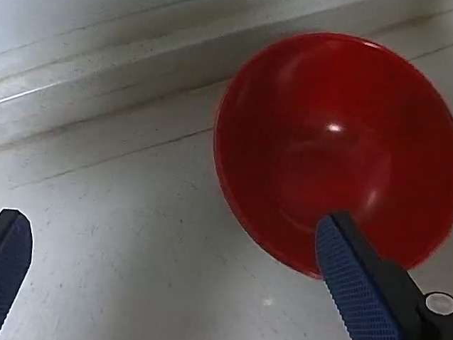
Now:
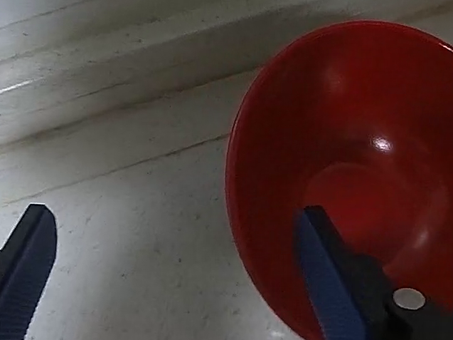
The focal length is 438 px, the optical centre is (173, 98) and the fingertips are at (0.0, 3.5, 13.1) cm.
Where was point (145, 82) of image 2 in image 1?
[154, 84]
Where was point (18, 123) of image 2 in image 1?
[53, 115]
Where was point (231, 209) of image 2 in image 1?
[221, 180]
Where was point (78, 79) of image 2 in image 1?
[103, 79]
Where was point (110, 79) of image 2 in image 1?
[127, 81]
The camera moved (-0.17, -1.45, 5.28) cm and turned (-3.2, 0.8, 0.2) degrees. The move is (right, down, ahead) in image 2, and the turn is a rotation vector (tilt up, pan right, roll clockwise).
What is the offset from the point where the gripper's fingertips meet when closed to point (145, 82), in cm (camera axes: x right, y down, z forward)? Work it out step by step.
Match in image 1: (154, 84)
Lens distortion: small
Without the rotation = (154, 84) rotated by (3.2, -0.8, -0.2) degrees = (148, 60)
Disparity in y = 60 - 82 = -22 px
Pixels from centre = 60 - 98 = -38 px
Depth = (focal length × move down - pixels from centre × move ahead) / disparity = (438 × (-1.45) - (-38) × 5.28) / (-22) = (-635.1 - (-200.64)) / (-22) = -434.46 / (-22) = 19.7 cm
Right of the camera = (x - centre x) × depth / focal length = (145 - 173) × 19.7 / 438 = -1.3 cm
Down from the camera = (y - centre y) × depth / focal length = (82 - 98) × 19.7 / 438 = -0.7 cm
From the fingertips = (right, down, depth) - fingertips = (-1.3, -0.7, 19.7) - (0.0, 3.5, 13.1) = (-1.3, -4.2, 6.6) cm
Between the fingers? no
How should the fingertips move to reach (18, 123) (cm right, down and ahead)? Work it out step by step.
Match in image 1: (53, 115)
Lens distortion: small
Without the rotation = (53, 115) rotated by (3.2, -0.8, -0.2) degrees = (46, 91)
Disparity in y = 91 - 123 = -32 px
Pixels from centre = 91 - 98 = -7 px
Depth = (focal length × move down - pixels from centre × move ahead) / disparity = (438 × (-1.45) - (-7) × 5.28) / (-32) = (-635.1 - (-36.96)) / (-32) = -598.14 / (-32) = 18.7 cm
Right of the camera ≈ -6.9 cm
Down from the camera ≈ 1.1 cm
From the fingertips = (right, down, depth) - fingertips = (-6.9, 1.1, 18.7) - (0.0, 3.5, 13.1) = (-6.9, -2.4, 5.6) cm
Between the fingers? no
